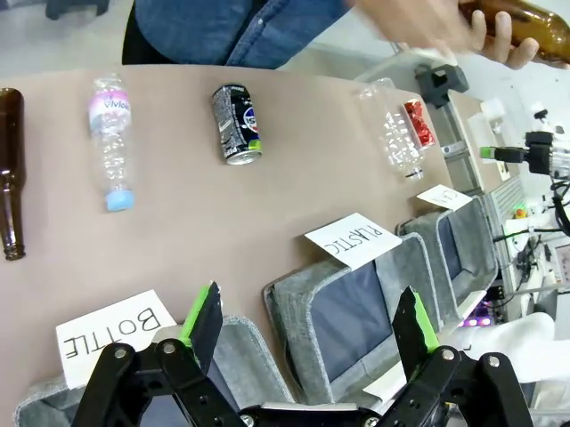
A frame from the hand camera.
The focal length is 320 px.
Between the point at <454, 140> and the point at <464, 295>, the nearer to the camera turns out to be the point at <464, 295>.
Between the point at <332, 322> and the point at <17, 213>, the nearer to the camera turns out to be the point at <17, 213>.
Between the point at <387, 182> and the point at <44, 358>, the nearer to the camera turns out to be the point at <44, 358>.
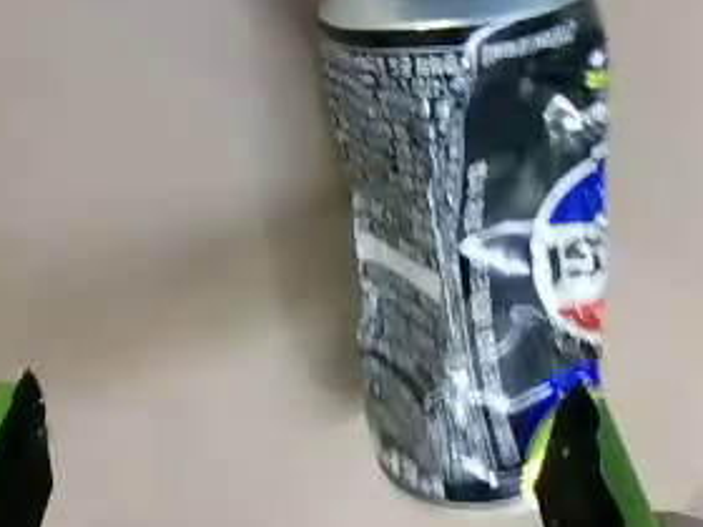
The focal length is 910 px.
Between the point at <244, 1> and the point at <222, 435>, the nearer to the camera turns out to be the point at <244, 1>.
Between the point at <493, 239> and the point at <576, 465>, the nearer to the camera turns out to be the point at <576, 465>.
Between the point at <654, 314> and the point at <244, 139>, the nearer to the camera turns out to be the point at <244, 139>.
